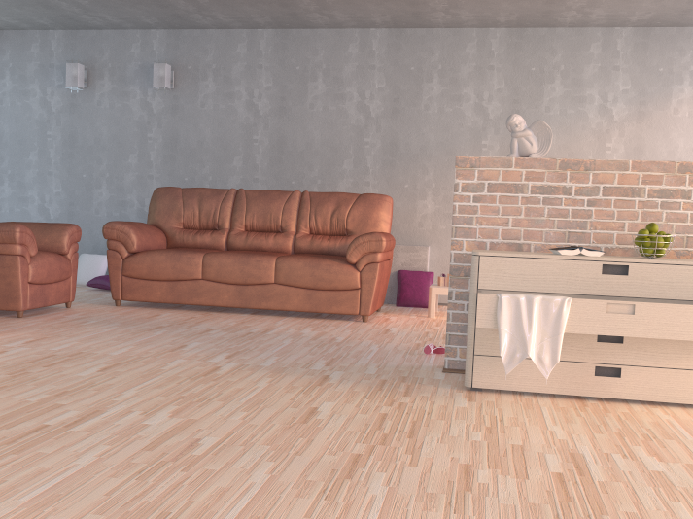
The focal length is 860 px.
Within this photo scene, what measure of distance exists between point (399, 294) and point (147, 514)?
18.6 feet

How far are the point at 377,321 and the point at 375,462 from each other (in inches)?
149

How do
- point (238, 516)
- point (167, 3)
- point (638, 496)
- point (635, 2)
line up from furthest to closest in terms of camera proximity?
point (167, 3) > point (635, 2) > point (638, 496) > point (238, 516)

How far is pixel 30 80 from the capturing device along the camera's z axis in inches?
332

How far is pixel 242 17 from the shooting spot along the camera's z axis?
24.9ft

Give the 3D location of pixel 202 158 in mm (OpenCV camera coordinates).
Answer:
(-1370, -956, 8183)

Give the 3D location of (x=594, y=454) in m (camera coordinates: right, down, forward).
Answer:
(0.80, 0.63, 2.81)

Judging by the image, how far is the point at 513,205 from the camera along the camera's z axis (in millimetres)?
4175

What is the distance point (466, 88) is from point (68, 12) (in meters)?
3.59

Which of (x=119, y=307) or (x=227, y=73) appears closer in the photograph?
(x=119, y=307)

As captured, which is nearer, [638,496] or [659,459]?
[638,496]

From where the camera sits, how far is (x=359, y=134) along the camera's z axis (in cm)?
795

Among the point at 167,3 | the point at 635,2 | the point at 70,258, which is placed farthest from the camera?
the point at 167,3

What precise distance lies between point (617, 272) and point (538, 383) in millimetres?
573

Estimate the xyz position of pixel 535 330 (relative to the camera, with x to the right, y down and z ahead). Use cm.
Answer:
(76, 29, 352)

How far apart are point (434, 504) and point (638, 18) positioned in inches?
239

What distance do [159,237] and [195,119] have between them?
166 centimetres

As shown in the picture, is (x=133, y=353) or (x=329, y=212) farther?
(x=329, y=212)

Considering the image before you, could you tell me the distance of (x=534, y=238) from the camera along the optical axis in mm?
4167

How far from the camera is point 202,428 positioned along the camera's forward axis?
9.46 ft

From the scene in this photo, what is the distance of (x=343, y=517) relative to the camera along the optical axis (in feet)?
6.80

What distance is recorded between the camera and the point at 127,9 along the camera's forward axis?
24.4 feet

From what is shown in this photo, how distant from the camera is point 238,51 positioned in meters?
8.09
